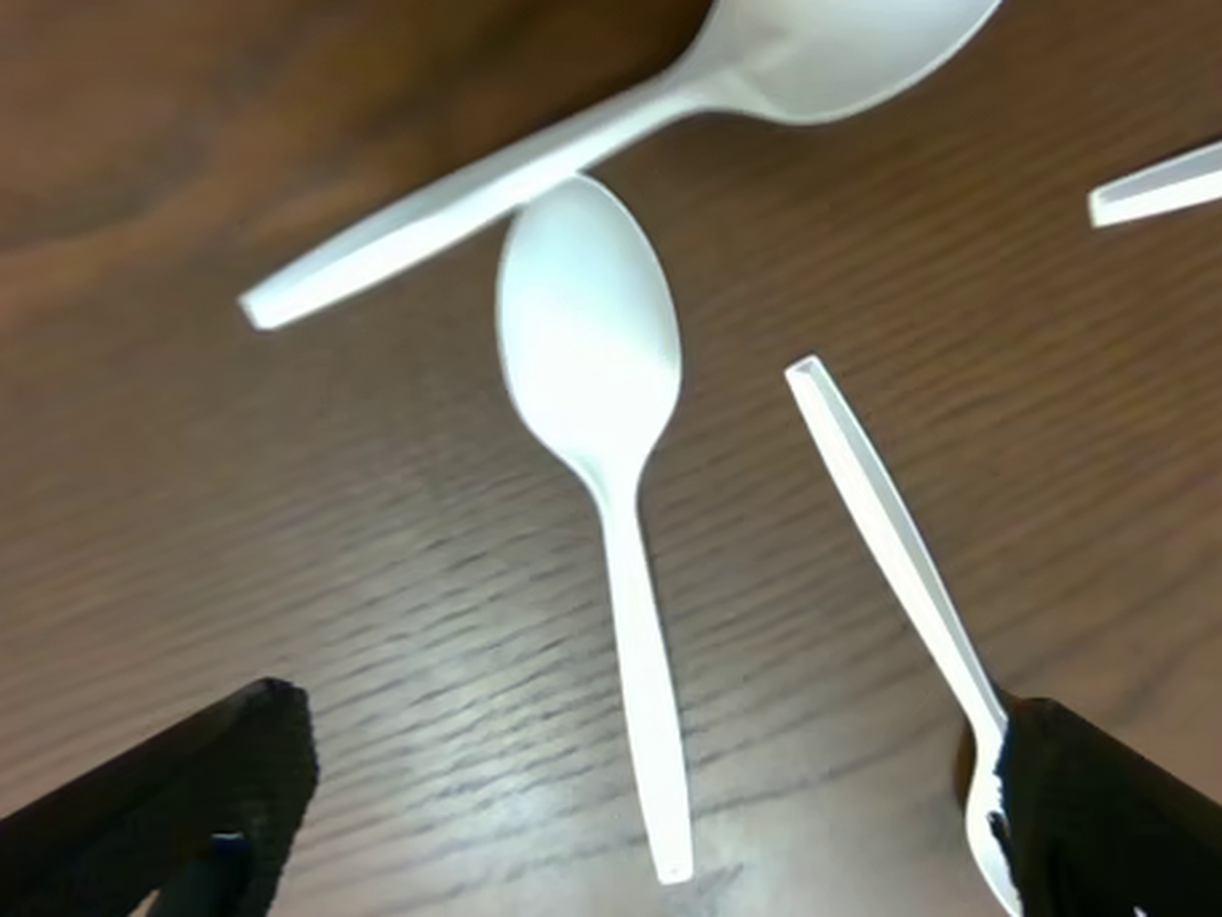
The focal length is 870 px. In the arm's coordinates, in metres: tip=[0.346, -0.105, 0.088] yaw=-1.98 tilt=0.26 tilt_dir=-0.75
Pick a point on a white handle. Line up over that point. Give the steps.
White handle: pixel (434, 217)
Where the gripper would land: (612, 511)
Error right in the image ~ -0.037 m
Error up in the image ~ 0.063 m
Image right, in the arm's axes = (cos(yaw), sin(yaw)) = (cos(-1.98), sin(-1.98)) = (-0.398, -0.917)
Image up, in the arm's axes = (-sin(yaw), cos(yaw)) = (0.917, -0.398)
Move = error right * image right + error up * image up = -0.037 * (-0.398, -0.917) + 0.063 * (0.917, -0.398) = (0.072, 0.009) m
New position = tip + move = (0.346, -0.105) + (0.072, 0.009) = (0.418, -0.096) m
Distance to move = sqrt(0.072**2 + 0.009**2) = 0.073 m
Lined up before the move (within 0.02 m)? 0.073 >= 0.02, so no
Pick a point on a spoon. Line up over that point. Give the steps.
Spoon: pixel (827, 33)
Where the gripper would land: (612, 511)
Error right in the image ~ 0.041 m
Error up in the image ~ 0.099 m
Image right, in the arm's axes = (cos(yaw), sin(yaw)) = (cos(-1.98), sin(-1.98)) = (-0.398, -0.917)
Image up, in the arm's axes = (-sin(yaw), cos(yaw)) = (0.917, -0.398)
Move = error right * image right + error up * image up = 0.041 * (-0.398, -0.917) + 0.099 * (0.917, -0.398) = (0.074, -0.077) m
New position = tip + move = (0.346, -0.105) + (0.074, -0.077) = (0.420, -0.182) m
Distance to move = sqrt(0.074**2 + (-0.077)**2) = 0.107 m
Lined up before the move (within 0.02 m)? 0.107 >= 0.02, so no
